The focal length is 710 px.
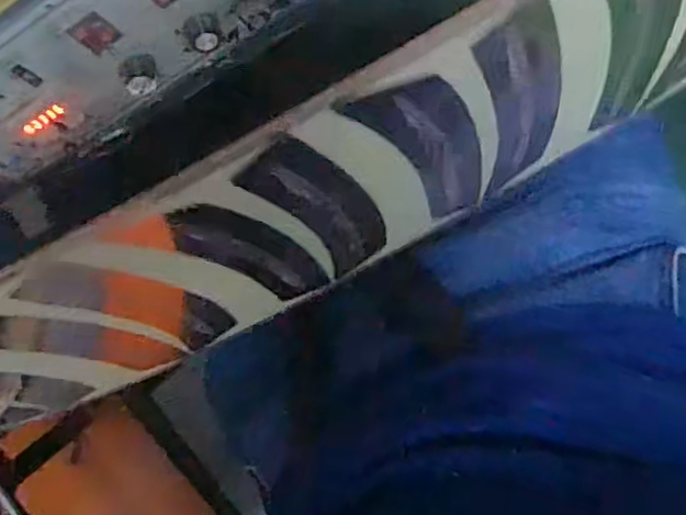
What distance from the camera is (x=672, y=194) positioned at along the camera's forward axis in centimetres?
53.8

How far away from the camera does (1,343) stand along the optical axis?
549 millimetres

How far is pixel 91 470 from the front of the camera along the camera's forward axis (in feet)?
3.075

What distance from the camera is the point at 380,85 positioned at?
0.299 metres

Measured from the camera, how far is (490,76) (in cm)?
34.0

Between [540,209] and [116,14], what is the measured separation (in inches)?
12.91

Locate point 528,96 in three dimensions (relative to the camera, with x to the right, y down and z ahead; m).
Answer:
(0.101, -0.091, 0.389)

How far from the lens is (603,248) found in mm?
499

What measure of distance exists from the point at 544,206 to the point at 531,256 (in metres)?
0.039

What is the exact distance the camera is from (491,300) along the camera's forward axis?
49.0 cm

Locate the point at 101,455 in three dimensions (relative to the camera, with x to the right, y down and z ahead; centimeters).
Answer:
(-31.5, 24.9, 94.3)

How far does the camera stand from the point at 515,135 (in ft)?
1.396

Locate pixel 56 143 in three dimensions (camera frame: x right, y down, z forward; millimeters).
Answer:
(-229, -94, 550)

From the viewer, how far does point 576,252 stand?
50.2cm
